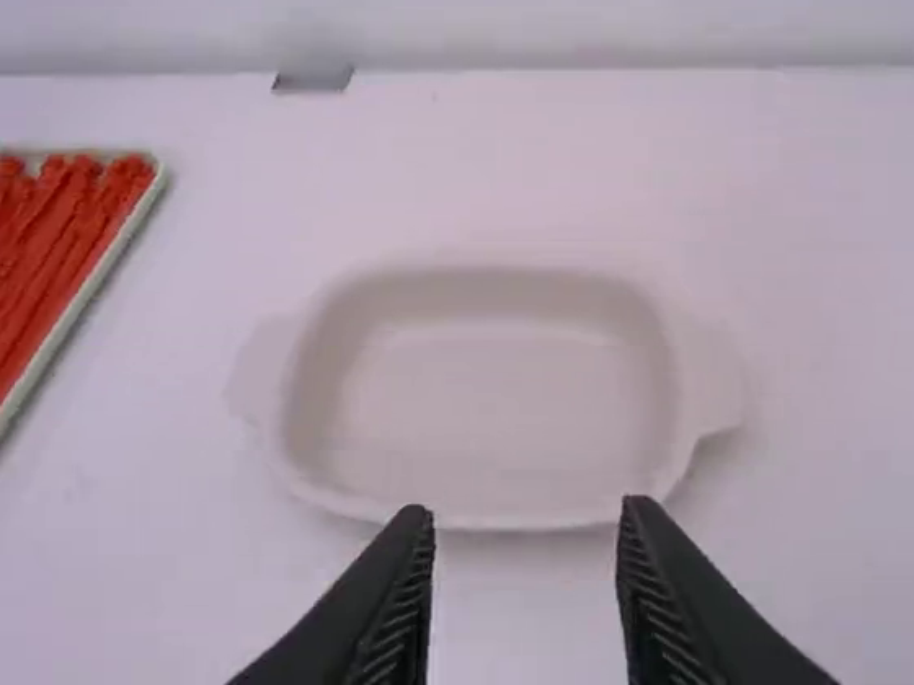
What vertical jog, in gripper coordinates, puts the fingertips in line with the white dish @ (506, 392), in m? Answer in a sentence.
The gripper's vertical error to the white dish @ (506, 392), expressed in its own frame, is 0.116 m down.
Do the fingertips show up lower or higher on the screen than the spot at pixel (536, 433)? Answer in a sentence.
The fingertips are lower in the picture.
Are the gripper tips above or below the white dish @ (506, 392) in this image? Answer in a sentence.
In the image, the gripper tips are below the white dish @ (506, 392).
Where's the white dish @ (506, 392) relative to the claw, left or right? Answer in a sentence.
Measured against the claw, the white dish @ (506, 392) lies left.
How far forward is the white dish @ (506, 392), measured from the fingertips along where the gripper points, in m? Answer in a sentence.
For the fingertips to be even with the white dish @ (506, 392), the arm must advance 0.210 m.
